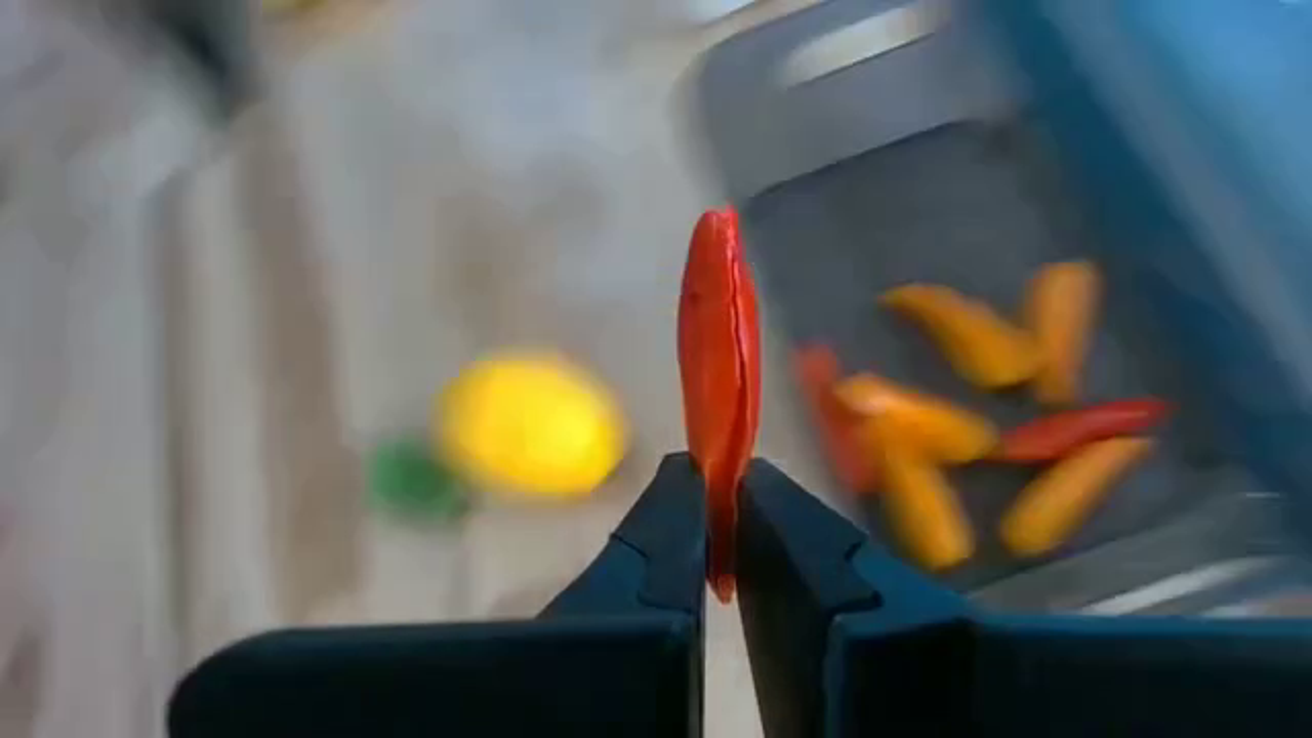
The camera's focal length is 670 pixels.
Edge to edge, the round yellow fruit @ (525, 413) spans 5 cm.
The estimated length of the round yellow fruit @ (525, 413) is 7 cm.
